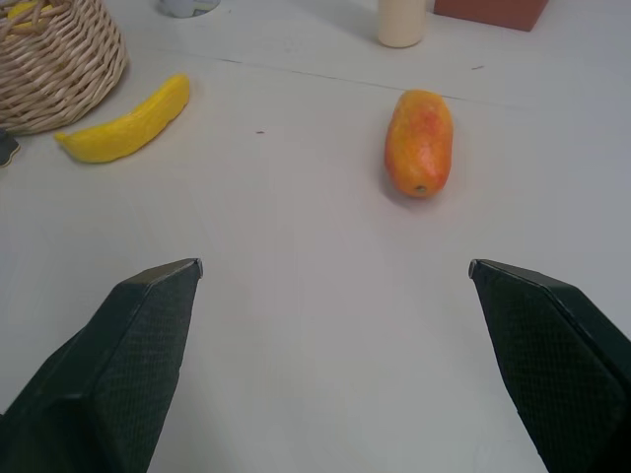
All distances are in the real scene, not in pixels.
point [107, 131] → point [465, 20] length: 17.2 inches.
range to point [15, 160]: 15.7 inches.
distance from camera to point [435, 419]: 8.4 inches.
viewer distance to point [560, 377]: 2.6 inches.
